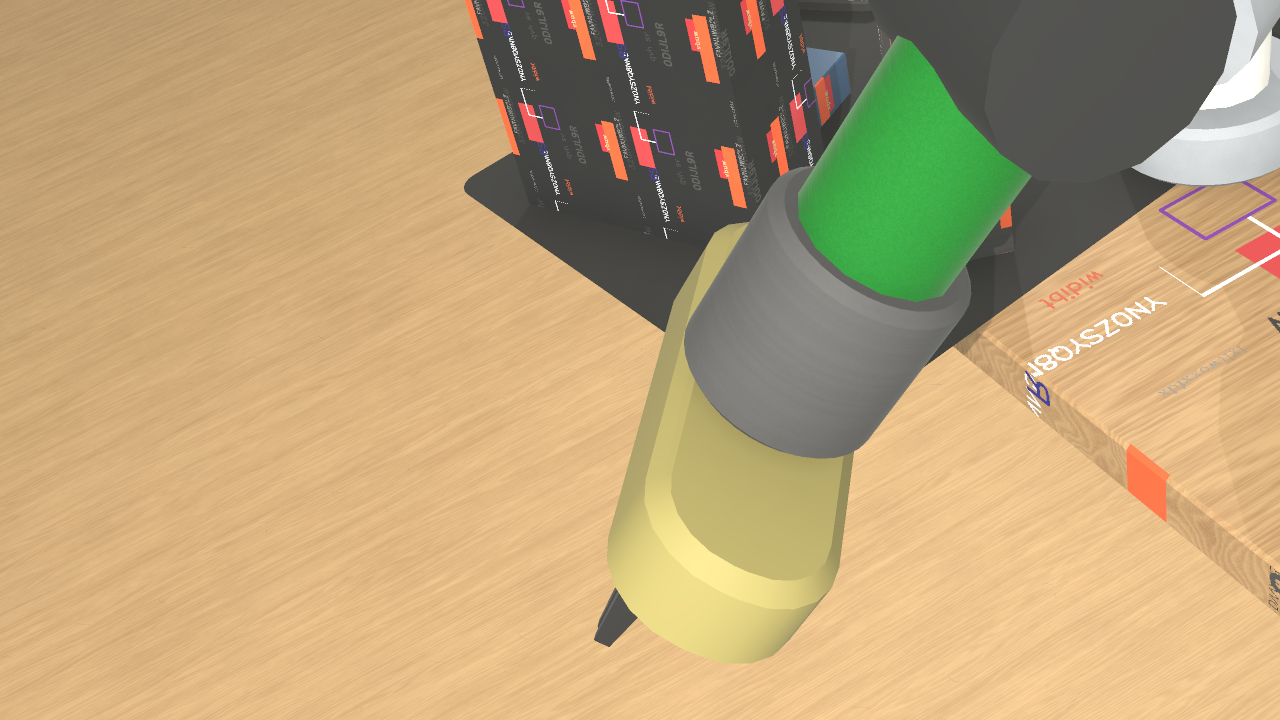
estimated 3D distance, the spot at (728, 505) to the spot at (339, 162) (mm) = 2098
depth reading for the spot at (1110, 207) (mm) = 860
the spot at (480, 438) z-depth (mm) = 1919
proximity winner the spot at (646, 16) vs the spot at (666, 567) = spot at (666, 567)
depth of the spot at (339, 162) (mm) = 2423
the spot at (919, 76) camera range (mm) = 358
